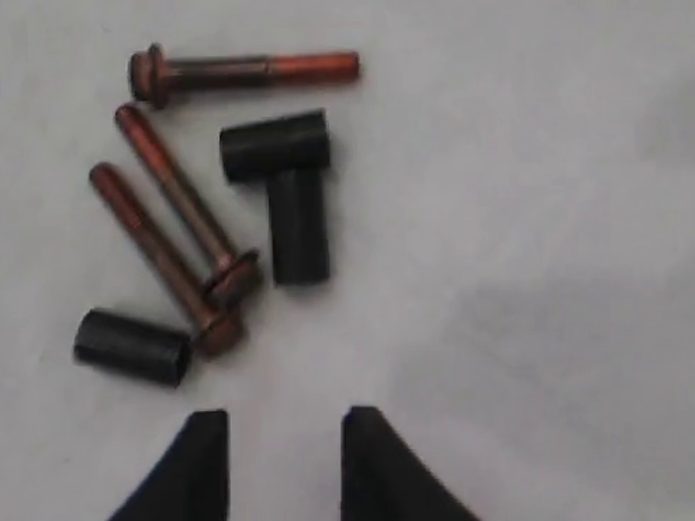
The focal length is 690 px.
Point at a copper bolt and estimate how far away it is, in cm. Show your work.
Pixel: (221, 331)
Opposite edges: (111, 165), (229, 349)
Size in the image = √((229 - 111)² + (349 - 165)²) = 219 px
Real size ≈ 7.3 cm
Depth = focal length × real size / size in the image = 690 × 7.3 / 219 = 23.0 cm
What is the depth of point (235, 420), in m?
0.226
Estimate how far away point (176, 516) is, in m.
0.084
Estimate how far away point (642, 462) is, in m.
0.214
